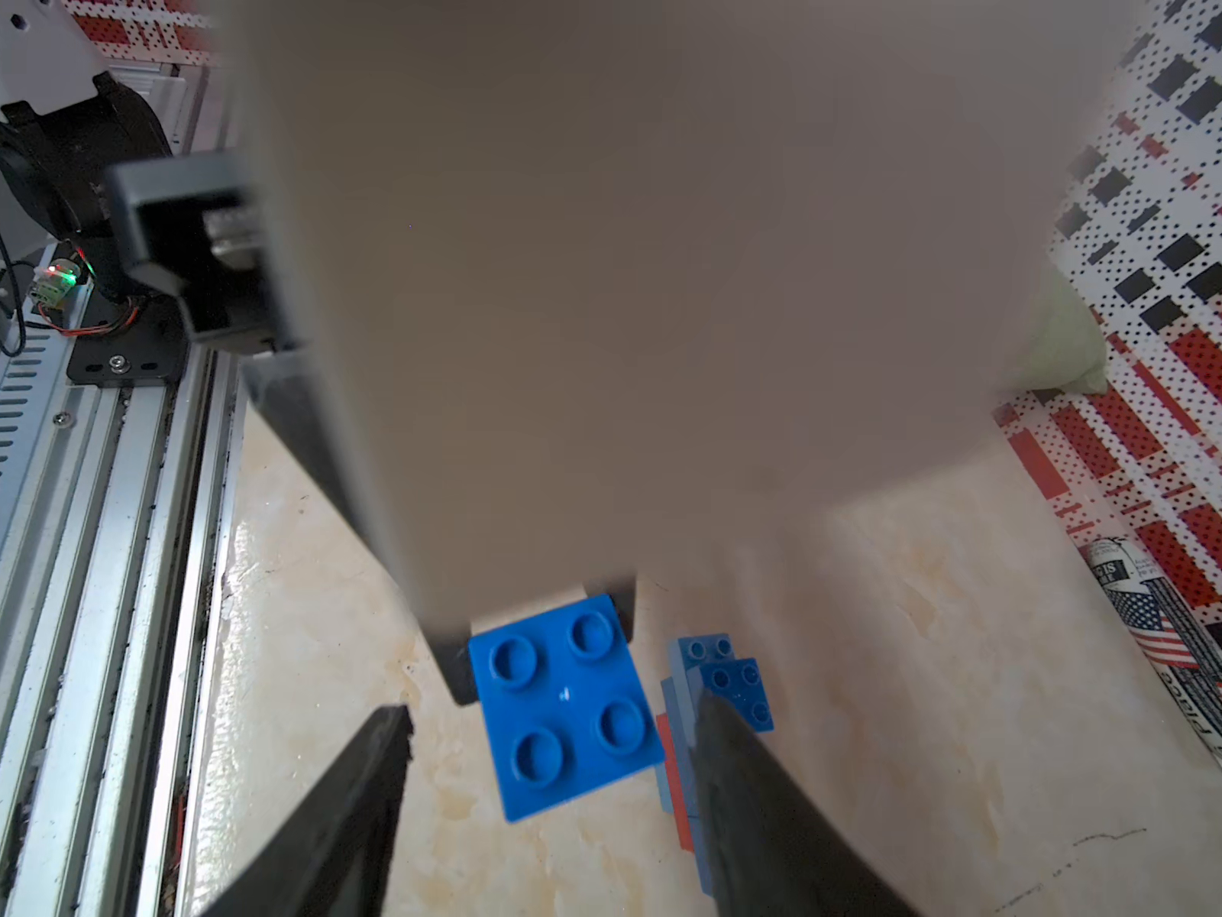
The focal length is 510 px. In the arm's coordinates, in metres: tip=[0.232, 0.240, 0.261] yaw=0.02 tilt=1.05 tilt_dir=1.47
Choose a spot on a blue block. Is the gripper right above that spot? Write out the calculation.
Blue block: pixel (567, 717)
Spot straight below the gripper: (541, 747)
Error right in the picture ≈ 0.005 m
Error up in the picture ≈ 0.005 m
Picture right, in the arm's axes = (cos(yaw), sin(yaw)) = (cos(0.02), sin(0.02)) = (1.000, 0.020)
Picture up, in the arm's axes = (-sin(yaw), cos(yaw)) = (-0.020, 1.000)
Move = error right * picture right + error up * picture up = 0.005 * (1.000, 0.020) + 0.005 * (-0.020, 1.000) = (0.005, 0.005) m
New position = tip + move = (0.232, 0.240) + (0.005, 0.005) = (0.237, 0.245) m
Distance to move = sqrt(0.005^2 + 0.005^2) = 0.007 m
Lined up (within 0.02 m)? 0.007 < 0.02, so yes
